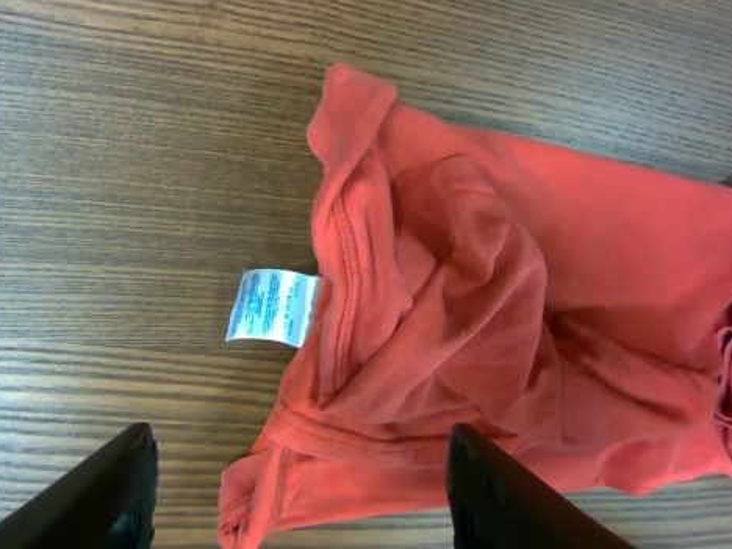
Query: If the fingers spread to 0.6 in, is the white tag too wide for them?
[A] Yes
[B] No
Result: A
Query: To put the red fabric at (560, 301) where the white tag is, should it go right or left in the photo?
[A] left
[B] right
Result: A
